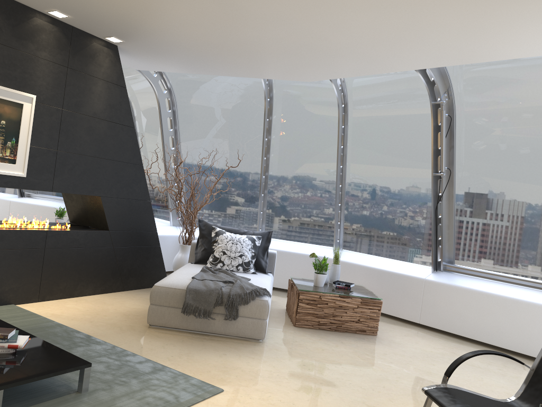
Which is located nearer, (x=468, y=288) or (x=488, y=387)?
(x=488, y=387)

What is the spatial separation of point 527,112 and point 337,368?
11.6 feet

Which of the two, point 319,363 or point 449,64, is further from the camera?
point 449,64

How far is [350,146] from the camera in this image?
6995mm

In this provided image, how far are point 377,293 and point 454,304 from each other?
106 cm

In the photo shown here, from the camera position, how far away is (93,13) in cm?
444

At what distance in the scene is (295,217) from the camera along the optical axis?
7569mm

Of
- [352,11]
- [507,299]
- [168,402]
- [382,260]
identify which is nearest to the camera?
[168,402]

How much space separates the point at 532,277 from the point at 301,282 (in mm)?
2728

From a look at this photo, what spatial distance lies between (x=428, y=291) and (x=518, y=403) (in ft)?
10.8

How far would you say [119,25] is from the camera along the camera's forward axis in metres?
4.68

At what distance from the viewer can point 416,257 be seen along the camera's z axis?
21.6ft

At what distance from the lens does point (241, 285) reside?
4.59 m

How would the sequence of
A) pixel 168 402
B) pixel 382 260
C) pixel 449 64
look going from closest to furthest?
pixel 168 402 < pixel 449 64 < pixel 382 260

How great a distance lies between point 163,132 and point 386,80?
348cm

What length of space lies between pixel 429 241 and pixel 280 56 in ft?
10.6

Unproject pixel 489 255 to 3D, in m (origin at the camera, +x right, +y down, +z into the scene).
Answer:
(2.73, 0.65, 5.86)

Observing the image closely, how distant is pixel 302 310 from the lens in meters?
5.23

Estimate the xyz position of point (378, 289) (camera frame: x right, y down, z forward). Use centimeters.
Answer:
(146, 117, 641)

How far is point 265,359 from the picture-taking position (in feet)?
13.3

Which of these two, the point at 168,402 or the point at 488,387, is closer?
the point at 168,402

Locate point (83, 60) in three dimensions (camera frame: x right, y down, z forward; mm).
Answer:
(-2012, -1530, 5034)

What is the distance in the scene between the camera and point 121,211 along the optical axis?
5.71m
